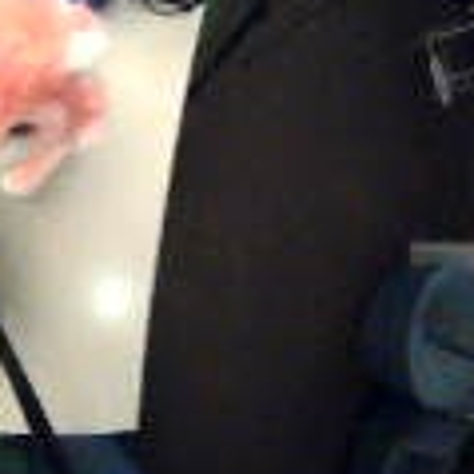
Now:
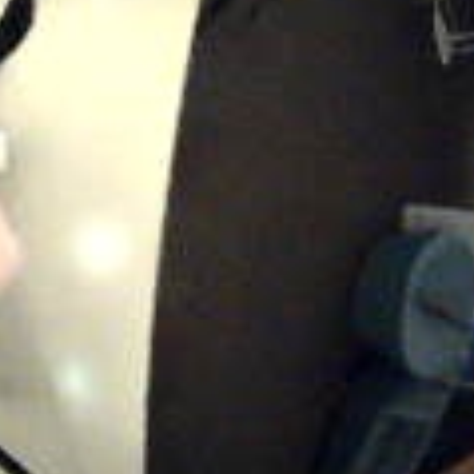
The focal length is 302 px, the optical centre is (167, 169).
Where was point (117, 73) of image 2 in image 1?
[129, 117]
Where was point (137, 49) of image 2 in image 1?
[140, 103]
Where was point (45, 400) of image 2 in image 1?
[69, 325]
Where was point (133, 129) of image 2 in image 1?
[137, 148]
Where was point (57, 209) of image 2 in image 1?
[92, 189]
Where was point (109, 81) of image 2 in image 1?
[124, 121]
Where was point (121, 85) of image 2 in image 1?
[131, 123]
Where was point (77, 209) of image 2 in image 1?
[104, 191]
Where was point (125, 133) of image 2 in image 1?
[132, 150]
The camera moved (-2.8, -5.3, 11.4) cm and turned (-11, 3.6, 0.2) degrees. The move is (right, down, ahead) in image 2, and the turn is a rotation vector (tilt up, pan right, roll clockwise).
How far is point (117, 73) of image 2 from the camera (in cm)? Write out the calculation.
Same point in image 1: (129, 117)
Lens distortion: small
Corrected for the turn = (129, 117) rotated by (11, -3.6, -0.2) degrees = (107, 54)
Disparity in y = 54 - 73 = -19 px
Pixels from centre = 54 - 169 = -115 px
Depth = (focal length * move down - pixels from centre * move ahead) / disparity = (302 * (-5.3) - (-115) * 11.4) / (-19) = (-1600.6 - (-1311)) / (-19) = -289.6 / (-19) = 15.2 cm
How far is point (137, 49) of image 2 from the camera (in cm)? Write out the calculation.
Same point in image 1: (140, 103)
Lens distortion: too large to triangulate
Depth by eye: about 16.3 cm
